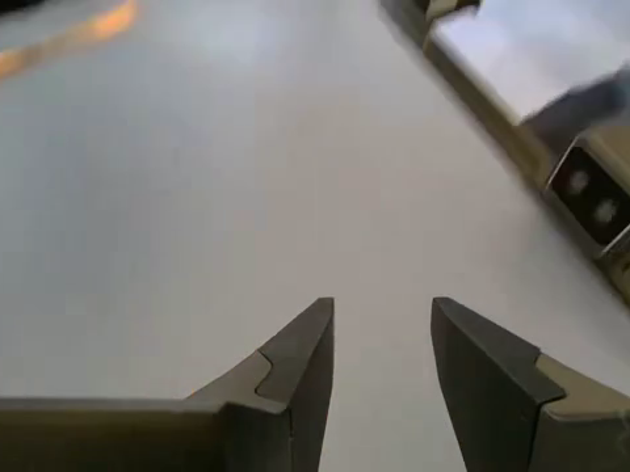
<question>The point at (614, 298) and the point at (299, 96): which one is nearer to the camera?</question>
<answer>The point at (614, 298).</answer>
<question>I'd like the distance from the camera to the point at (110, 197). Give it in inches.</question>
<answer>Approximately 10.5 inches.</answer>
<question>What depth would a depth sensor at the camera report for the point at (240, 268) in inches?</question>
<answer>Approximately 8.9 inches.</answer>
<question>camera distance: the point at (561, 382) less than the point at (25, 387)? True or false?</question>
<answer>True.</answer>
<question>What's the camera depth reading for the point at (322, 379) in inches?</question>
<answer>Approximately 3.2 inches.</answer>
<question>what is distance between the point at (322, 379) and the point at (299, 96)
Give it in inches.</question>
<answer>Approximately 9.1 inches.</answer>
